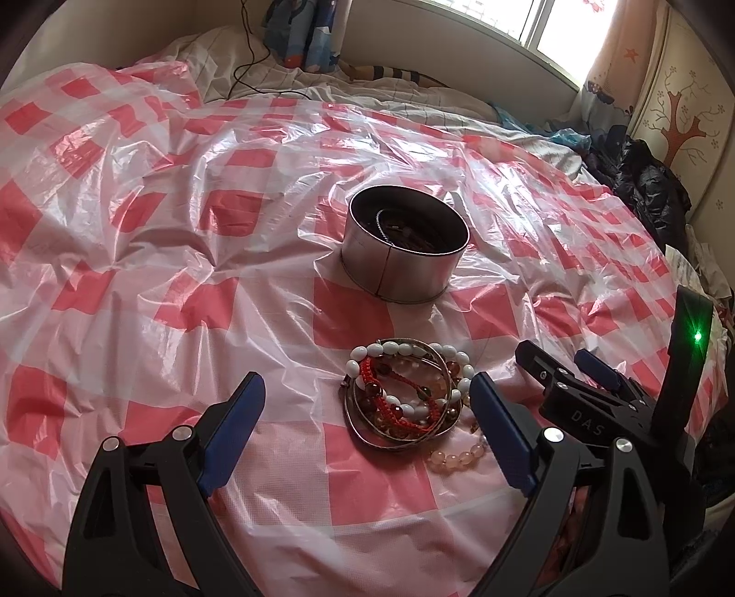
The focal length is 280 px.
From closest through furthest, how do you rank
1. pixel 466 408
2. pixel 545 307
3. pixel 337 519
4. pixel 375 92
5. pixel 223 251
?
pixel 337 519 < pixel 466 408 < pixel 223 251 < pixel 545 307 < pixel 375 92

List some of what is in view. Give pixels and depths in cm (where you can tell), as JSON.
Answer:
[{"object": "round metal tin", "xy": [404, 244]}, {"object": "checked plastic sheet", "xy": [184, 257], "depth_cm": 19.4}]

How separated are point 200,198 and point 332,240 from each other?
0.460 ft

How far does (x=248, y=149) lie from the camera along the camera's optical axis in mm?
306

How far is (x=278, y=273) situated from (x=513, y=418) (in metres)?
0.181

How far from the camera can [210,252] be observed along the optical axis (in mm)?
208

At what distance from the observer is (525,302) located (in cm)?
24.2

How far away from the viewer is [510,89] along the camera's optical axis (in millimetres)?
883

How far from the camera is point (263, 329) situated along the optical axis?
17.1 cm

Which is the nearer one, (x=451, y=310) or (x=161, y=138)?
(x=451, y=310)

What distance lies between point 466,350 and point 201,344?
0.574ft

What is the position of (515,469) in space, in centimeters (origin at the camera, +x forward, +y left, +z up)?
(6.6, -4.6, -5.2)

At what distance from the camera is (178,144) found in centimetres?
29.2

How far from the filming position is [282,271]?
0.209 meters

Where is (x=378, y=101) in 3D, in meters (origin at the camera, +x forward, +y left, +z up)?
(0.650, -0.037, 0.551)

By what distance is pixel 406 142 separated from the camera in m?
0.479

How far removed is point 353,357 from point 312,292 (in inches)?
2.52

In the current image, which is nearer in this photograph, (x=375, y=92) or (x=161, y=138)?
(x=161, y=138)
